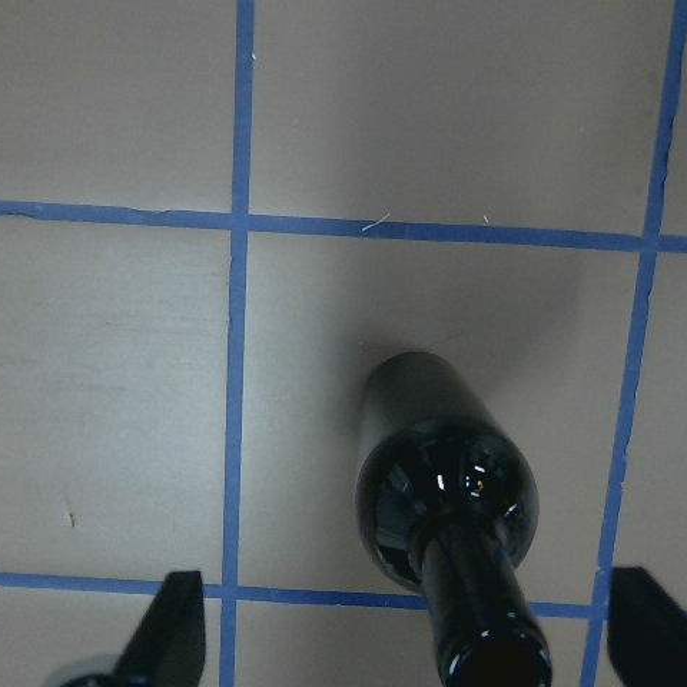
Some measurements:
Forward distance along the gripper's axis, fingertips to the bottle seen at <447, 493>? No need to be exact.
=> 8cm
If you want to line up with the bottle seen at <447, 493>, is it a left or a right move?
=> right
